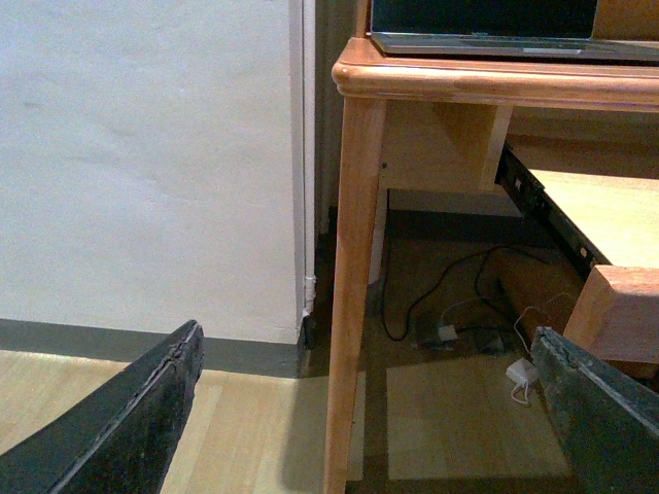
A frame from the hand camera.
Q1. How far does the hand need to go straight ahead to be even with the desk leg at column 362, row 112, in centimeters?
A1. 30.2 centimeters.

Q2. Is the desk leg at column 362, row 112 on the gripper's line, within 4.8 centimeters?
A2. Yes.

